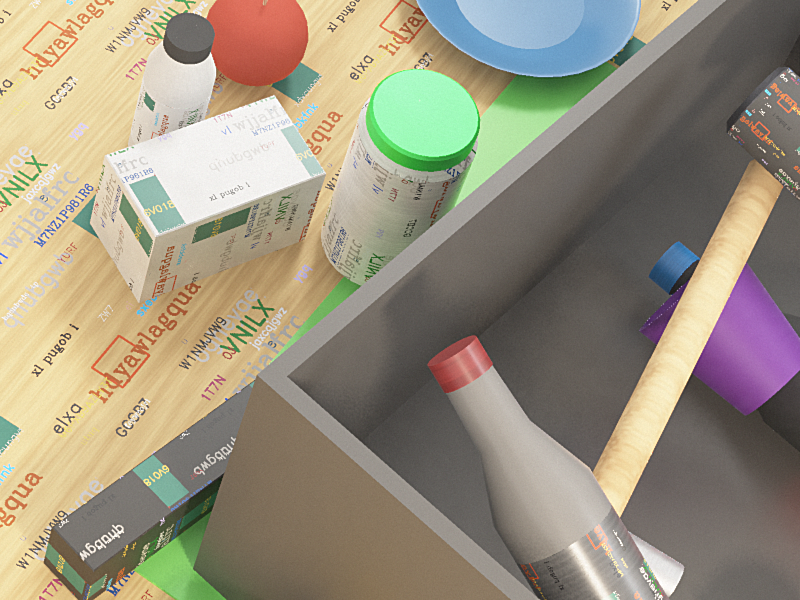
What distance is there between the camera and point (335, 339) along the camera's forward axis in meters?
1.521

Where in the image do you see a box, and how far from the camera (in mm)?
(146, 505), 1635 mm

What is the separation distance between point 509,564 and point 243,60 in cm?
37.3

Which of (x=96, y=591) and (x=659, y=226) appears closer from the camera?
(x=96, y=591)

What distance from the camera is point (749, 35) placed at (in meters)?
1.824

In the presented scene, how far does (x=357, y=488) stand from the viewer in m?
1.488

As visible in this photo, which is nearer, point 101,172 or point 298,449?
point 298,449

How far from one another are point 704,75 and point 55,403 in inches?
17.94

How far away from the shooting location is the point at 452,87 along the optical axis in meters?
1.720

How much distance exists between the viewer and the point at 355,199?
5.713 ft

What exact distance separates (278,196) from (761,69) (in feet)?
1.240

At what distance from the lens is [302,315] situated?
1.785 meters

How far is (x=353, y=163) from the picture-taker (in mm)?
1728

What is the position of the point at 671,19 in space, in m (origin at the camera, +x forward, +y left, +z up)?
(1.985, -0.189, 0.195)

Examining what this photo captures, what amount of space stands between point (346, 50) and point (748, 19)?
0.921 feet

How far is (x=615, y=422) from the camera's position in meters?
1.786

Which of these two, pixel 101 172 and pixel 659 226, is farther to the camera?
pixel 659 226

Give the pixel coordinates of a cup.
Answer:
(741,344)

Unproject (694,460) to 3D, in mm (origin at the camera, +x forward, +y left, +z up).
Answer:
(1783, -184, -100)
